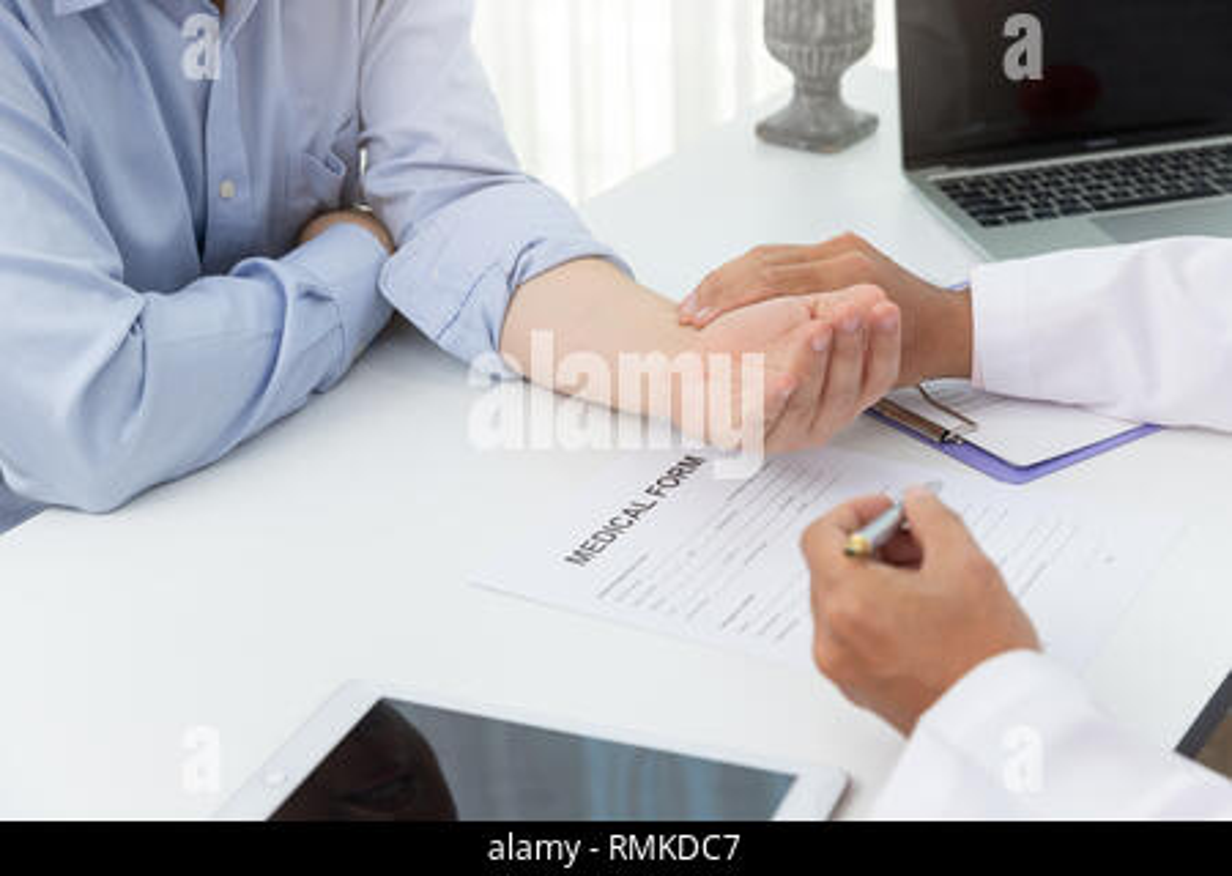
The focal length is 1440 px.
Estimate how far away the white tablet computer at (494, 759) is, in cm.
66.8
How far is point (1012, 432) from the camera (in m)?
0.950
